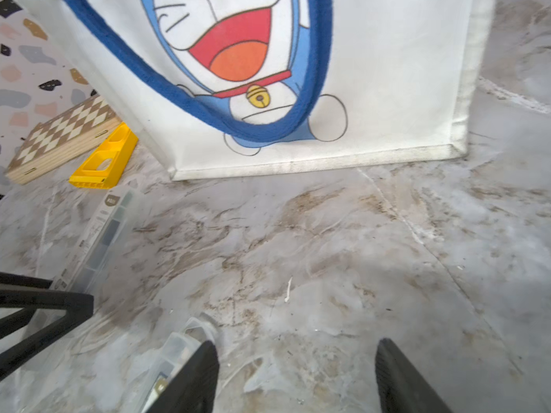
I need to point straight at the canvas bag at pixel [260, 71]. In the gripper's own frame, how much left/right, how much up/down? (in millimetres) left 29 millimetres / up 82 millimetres
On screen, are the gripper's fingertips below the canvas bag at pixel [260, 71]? yes
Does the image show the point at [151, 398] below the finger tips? yes
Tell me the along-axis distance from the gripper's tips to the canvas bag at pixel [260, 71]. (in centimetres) 14.9 centimetres
